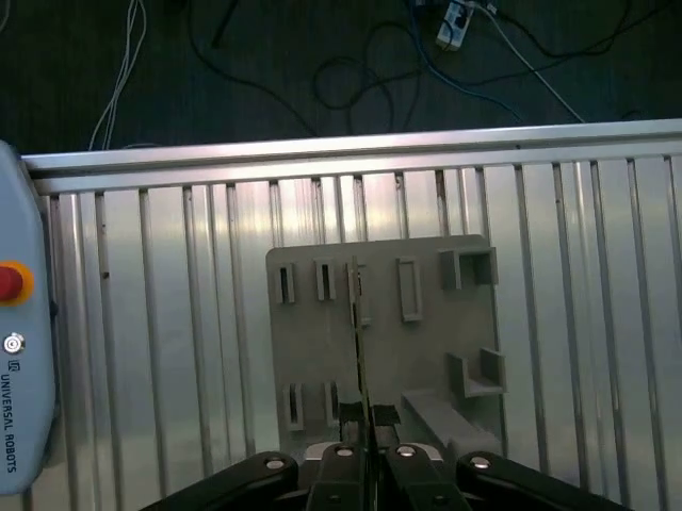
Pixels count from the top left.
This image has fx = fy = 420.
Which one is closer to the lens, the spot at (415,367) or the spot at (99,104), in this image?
spot at (415,367)
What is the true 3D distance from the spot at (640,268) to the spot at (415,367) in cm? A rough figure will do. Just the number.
25
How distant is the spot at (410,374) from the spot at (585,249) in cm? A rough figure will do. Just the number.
21
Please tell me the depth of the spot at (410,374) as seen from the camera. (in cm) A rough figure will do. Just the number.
39
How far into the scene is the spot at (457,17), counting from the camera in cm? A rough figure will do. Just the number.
126
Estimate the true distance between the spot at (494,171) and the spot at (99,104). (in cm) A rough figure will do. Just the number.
120
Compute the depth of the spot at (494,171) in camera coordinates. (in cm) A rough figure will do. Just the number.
41
